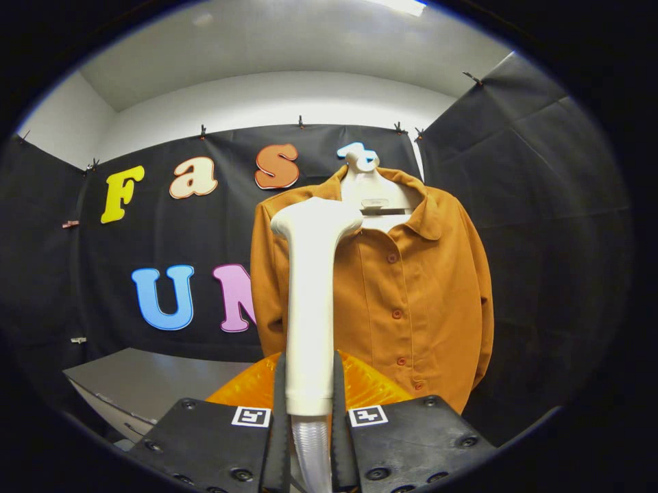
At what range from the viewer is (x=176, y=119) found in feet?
2.83

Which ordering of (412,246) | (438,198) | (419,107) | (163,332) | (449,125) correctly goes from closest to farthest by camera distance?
(412,246)
(438,198)
(163,332)
(449,125)
(419,107)

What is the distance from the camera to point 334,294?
32.8cm

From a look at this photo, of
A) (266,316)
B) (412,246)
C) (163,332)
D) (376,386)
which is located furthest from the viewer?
(163,332)

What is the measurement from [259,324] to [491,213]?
0.88 m

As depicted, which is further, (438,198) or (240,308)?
(240,308)

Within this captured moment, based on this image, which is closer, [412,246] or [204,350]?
[412,246]

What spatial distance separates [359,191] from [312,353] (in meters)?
0.33

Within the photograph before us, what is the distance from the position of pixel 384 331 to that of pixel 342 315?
7.5 centimetres

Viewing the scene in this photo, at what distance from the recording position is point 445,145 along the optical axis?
2.977 feet

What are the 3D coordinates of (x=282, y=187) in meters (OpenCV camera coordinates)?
(-0.192, -0.287, 0.910)

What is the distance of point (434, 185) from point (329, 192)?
3.056 feet

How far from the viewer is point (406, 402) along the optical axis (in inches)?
2.53

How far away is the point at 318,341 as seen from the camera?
0.12m

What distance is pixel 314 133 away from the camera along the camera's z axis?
3.259ft

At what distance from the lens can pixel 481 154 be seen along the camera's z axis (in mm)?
690

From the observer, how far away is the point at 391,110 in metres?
1.17

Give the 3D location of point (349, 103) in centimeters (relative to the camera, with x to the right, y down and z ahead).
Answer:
(15.0, -101.0, 111.3)

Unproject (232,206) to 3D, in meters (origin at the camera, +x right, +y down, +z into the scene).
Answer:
(-0.396, -0.194, 0.852)

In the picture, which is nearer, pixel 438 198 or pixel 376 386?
pixel 376 386

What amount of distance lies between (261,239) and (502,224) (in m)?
0.82

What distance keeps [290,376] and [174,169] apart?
3.617ft

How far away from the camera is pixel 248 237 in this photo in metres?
0.85
